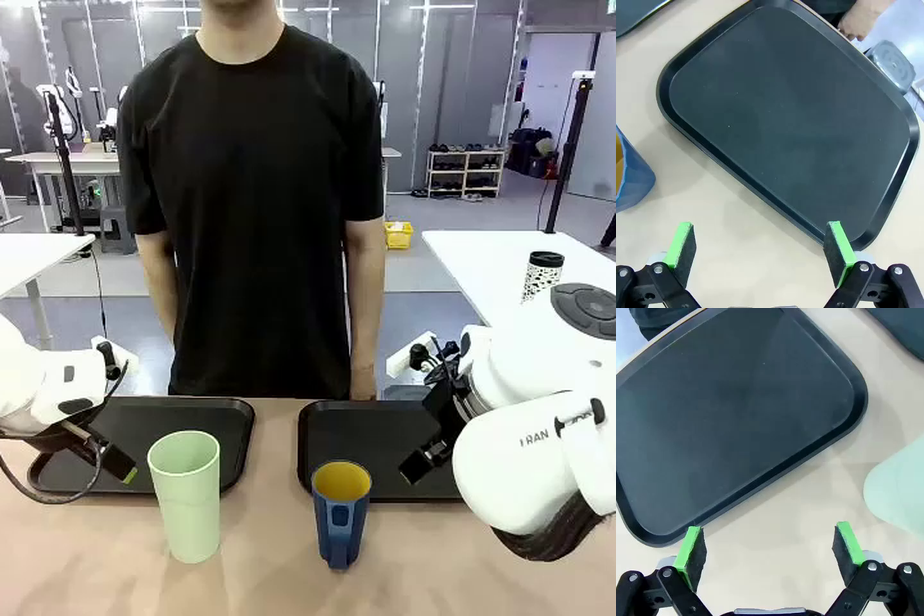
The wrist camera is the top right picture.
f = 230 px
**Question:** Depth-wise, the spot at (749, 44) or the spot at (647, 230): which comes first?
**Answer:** That would be the spot at (647, 230).

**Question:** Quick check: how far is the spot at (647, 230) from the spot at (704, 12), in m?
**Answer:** Roughly 0.306m in a straight line.

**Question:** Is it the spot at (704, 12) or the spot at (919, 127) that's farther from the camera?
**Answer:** The spot at (919, 127), I'd say.

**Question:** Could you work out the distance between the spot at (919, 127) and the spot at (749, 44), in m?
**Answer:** About 0.318m apart.

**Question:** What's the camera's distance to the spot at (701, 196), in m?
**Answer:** Estimated at 0.248m.

